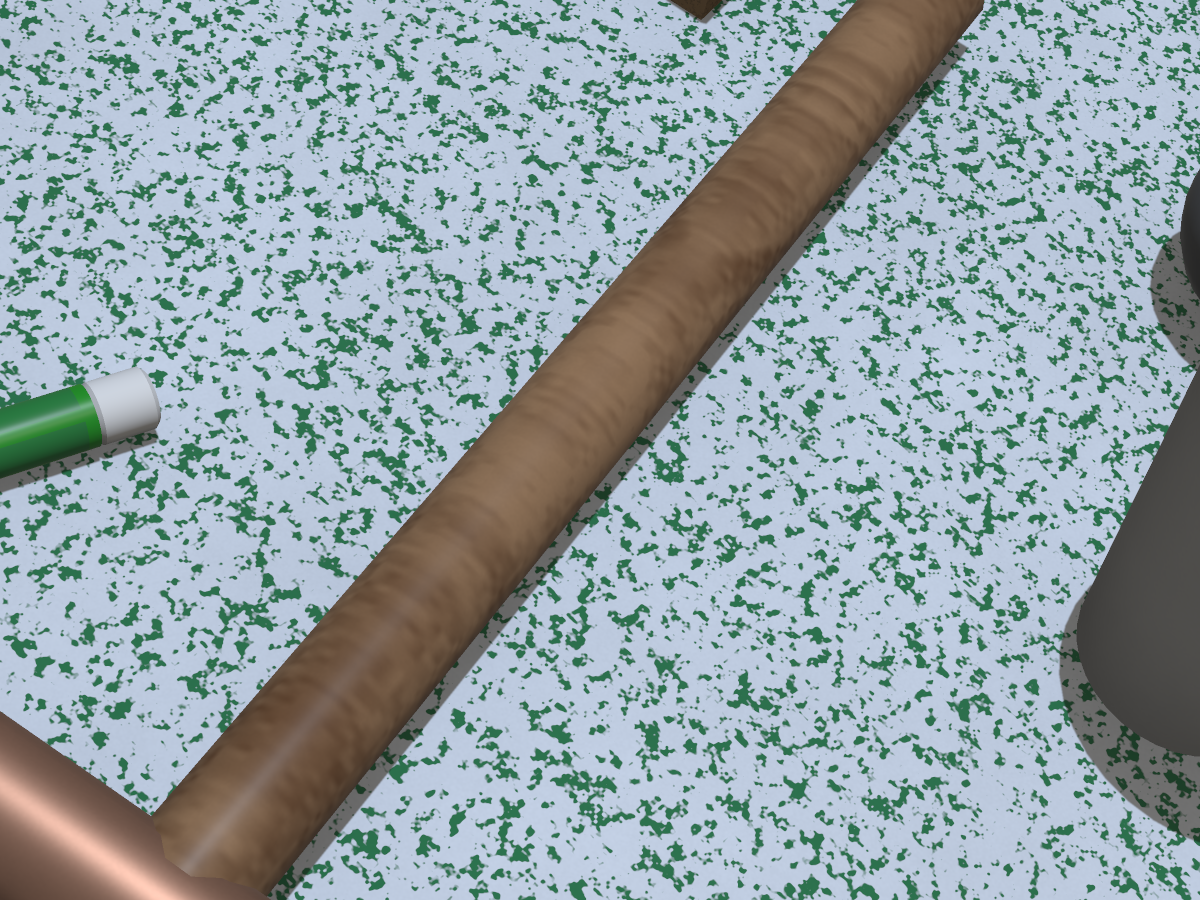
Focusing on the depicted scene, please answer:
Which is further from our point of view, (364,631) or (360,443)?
(360,443)

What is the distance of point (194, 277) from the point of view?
0.51 metres

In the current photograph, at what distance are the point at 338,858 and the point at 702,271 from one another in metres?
0.14

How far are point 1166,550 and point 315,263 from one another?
0.19 metres

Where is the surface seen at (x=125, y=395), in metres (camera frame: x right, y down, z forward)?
(-0.093, -0.011, 0.471)

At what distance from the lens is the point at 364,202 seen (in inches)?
20.68

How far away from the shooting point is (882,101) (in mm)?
543

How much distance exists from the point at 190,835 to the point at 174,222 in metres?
0.16

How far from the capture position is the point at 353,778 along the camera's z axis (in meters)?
0.43

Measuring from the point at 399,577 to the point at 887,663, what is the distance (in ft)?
0.34

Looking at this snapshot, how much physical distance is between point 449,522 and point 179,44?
152mm

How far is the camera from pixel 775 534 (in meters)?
0.50

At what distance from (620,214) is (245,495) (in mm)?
114

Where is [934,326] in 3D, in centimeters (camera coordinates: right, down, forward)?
(7.5, -2.8, 53.6)

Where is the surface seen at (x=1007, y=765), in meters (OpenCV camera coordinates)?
(0.081, 0.063, 0.476)

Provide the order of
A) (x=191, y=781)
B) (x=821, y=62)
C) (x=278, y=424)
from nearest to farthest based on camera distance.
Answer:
(x=191, y=781)
(x=278, y=424)
(x=821, y=62)

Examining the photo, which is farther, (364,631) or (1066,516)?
(1066,516)

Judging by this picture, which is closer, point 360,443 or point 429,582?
point 429,582

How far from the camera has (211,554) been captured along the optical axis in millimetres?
469

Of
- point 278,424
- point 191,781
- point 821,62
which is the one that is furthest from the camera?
point 821,62

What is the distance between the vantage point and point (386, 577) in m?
0.45

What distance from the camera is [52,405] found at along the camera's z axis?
0.47m

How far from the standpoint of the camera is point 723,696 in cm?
47.3
